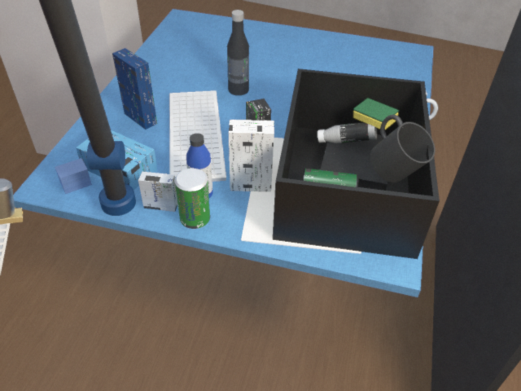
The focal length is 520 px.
Distance (the bottle at (238, 57), the box at (135, 88)): 29 centimeters.
point (85, 72) / the block at (73, 176) distance: 36 centimeters.
depth at point (396, 296): 197 centimeters.
the bottle at (238, 57) depth from viewpoint: 138 centimeters.
distance from camera to the block at (73, 176): 116 centimeters.
more remote of point (338, 217) and point (85, 72): Point (338, 217).
depth at the box at (135, 88): 127 centimeters.
viewer distance to point (103, 82): 210 centimeters.
